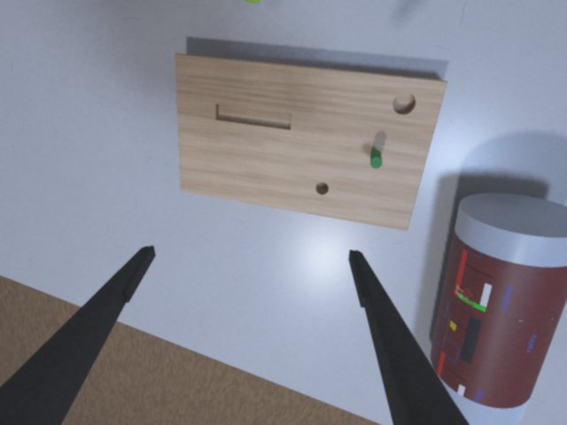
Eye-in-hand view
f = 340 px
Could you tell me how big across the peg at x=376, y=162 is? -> 0.6 cm
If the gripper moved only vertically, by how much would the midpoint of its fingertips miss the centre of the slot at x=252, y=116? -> 4.2 cm
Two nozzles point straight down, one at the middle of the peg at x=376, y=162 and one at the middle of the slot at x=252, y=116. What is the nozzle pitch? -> 7.5 cm
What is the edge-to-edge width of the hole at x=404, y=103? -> 1.2 cm
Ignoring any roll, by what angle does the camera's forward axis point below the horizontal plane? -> 63°
